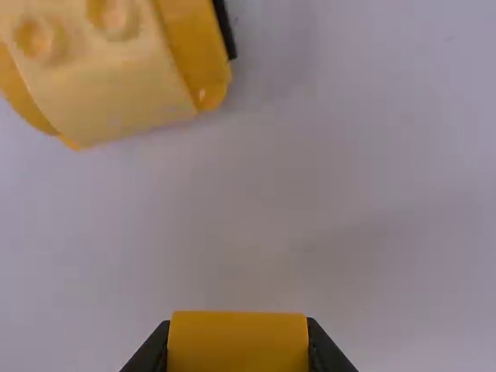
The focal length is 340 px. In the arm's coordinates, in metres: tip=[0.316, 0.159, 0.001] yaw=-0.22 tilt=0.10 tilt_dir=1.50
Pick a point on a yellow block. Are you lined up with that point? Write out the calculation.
Yellow block: at (237, 366)
Where the gripper would land: (236, 339)
Offset right in the picture ≈ 0.000 m
Offset up in the picture ≈ 0.007 m (measured in the arm's xy plane; from this camera angle, the point appears below the landing spot)
Picture right, in the arm's axes = (cos(yaw), sin(yaw)) = (cos(-0.22), sin(-0.22)) = (0.976, -0.218)
Picture up, in the arm's axes = (-sin(yaw), cos(yaw)) = (0.218, 0.976)
Move = offset right × picture right + offset up × picture up = 0.000 × (0.976, -0.218) + 0.007 × (0.218, 0.976) = (0.002, 0.007) m
New position = tip + move = (0.316, 0.159) + (0.002, 0.007) = (0.318, 0.166) m
Length of the move = √(0.002² + 0.007²) = 0.007 m
Lined up (within 0.02 m)? 0.007 < 0.02, so yes
